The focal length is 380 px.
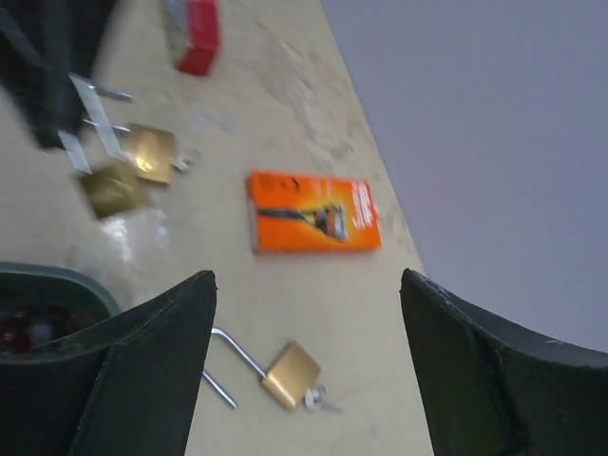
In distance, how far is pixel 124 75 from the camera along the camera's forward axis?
17.36 inches

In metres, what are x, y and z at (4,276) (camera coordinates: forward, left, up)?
(0.277, 0.231, -0.032)

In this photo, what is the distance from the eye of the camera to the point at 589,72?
0.36 meters

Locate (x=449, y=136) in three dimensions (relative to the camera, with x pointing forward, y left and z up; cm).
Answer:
(49.7, -18.5, 13.0)

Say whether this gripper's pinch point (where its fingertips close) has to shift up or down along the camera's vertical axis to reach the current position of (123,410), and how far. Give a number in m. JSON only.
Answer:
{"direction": "down", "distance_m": 0.019}

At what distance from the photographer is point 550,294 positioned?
1.374 ft

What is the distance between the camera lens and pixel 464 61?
0.46 meters

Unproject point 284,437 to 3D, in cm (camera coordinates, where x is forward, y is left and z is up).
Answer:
(38.4, 2.8, -21.1)

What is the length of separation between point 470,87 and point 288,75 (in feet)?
0.86

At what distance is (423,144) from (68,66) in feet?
1.52

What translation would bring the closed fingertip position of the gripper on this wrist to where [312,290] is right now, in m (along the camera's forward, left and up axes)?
(0.310, -0.002, -0.051)

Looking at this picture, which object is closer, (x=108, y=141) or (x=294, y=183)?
(x=108, y=141)

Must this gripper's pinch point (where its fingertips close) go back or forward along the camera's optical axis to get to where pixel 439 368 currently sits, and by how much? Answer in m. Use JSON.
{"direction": "back", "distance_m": 0.047}

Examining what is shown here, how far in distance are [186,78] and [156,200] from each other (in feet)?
0.59

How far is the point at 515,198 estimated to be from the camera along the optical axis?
1.431ft

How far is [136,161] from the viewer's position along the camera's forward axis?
1.302ft

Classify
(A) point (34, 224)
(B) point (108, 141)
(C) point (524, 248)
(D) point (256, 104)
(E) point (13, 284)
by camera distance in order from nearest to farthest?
(E) point (13, 284) → (A) point (34, 224) → (B) point (108, 141) → (C) point (524, 248) → (D) point (256, 104)

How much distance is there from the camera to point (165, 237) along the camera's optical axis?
1.310 ft

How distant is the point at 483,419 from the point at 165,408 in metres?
0.08

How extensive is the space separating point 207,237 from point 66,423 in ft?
1.21

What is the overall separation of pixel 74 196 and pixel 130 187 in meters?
0.25

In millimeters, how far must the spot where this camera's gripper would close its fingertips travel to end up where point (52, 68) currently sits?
141

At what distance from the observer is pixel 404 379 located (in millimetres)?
476

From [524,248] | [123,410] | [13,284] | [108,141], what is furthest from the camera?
[524,248]

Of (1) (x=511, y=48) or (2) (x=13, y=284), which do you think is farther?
(1) (x=511, y=48)

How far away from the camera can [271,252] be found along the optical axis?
451 millimetres
